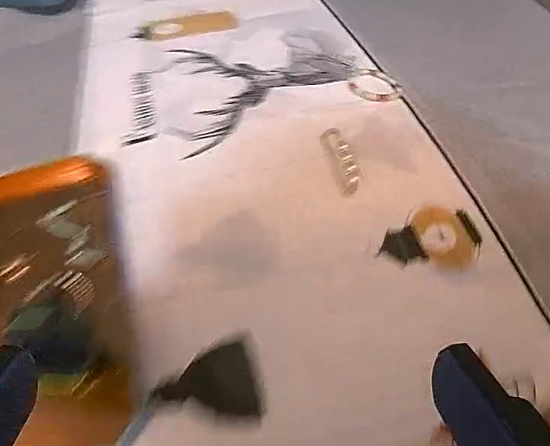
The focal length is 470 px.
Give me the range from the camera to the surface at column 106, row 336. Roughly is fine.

28 cm

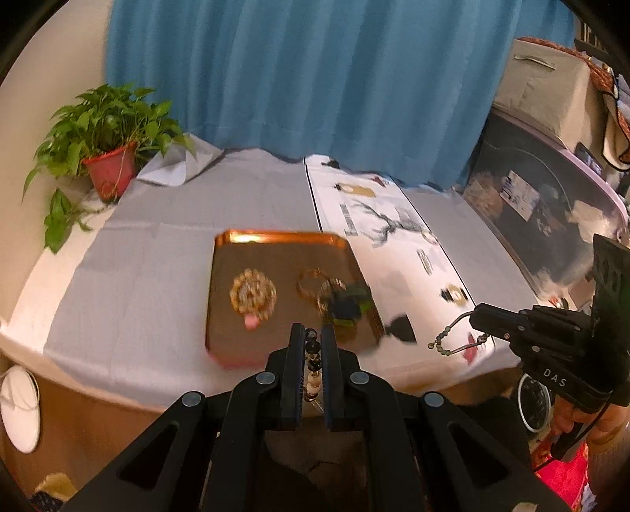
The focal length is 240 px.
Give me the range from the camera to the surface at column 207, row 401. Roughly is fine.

6 cm

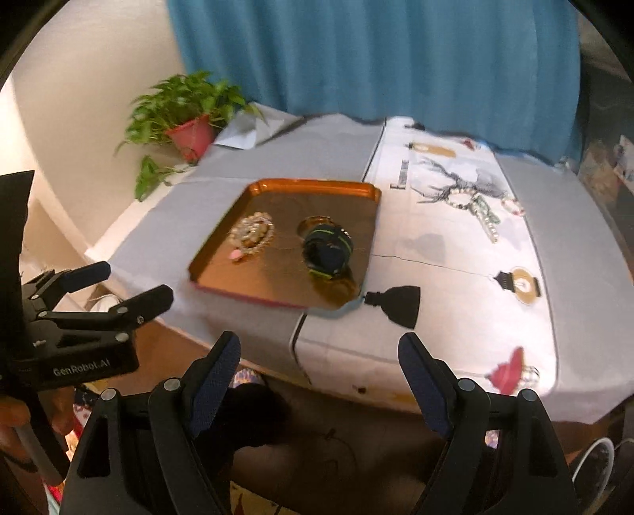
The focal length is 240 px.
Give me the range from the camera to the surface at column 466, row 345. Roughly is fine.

21 cm

